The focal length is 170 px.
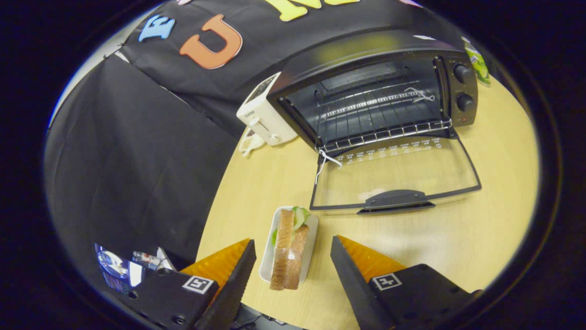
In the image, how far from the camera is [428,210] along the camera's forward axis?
0.173 m

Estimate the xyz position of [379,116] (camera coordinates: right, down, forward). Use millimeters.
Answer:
(182, -122, 316)

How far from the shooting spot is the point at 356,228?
8.89 inches

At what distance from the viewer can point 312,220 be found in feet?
0.825

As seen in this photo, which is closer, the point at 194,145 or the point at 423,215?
the point at 423,215

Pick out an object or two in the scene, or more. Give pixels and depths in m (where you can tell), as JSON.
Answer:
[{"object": "wire rack", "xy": [381, 133]}, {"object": "small white rectangular plate", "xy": [310, 239]}, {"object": "white pop-up toaster", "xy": [263, 112], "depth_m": 0.378}, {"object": "black toaster oven", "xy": [387, 83]}, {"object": "sandwich", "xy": [288, 249]}, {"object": "green packet", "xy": [477, 63]}]

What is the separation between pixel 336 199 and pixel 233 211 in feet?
0.965

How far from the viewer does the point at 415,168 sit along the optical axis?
0.721 ft

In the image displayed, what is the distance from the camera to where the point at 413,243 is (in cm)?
15.9

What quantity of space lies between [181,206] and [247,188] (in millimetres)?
535

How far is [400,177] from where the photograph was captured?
23.0cm

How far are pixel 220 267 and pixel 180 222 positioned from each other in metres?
0.846

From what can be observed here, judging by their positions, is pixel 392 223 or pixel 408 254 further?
pixel 392 223

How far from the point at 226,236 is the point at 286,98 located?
0.391 meters

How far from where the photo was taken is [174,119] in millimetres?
697

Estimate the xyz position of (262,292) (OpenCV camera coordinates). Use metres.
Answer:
(-0.058, 0.271, 0.226)

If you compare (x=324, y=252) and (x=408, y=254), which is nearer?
(x=408, y=254)

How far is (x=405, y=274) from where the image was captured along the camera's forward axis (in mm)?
56
